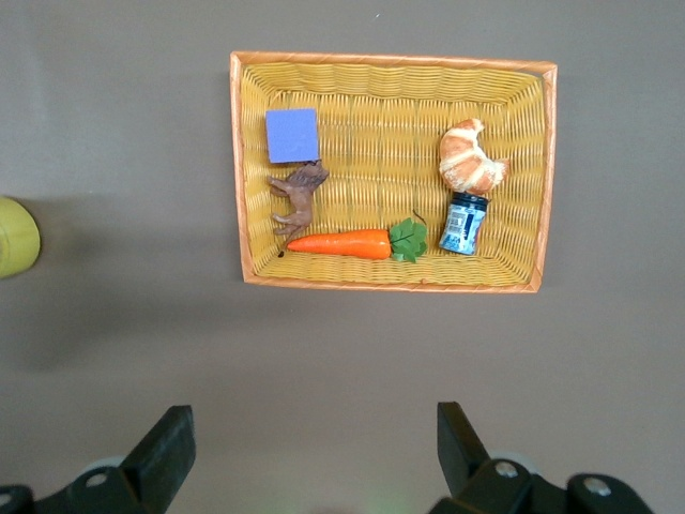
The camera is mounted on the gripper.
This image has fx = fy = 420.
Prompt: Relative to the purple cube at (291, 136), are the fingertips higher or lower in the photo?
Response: lower

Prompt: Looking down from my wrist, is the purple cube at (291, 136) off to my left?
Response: yes

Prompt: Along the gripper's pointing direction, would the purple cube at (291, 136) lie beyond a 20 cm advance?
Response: yes

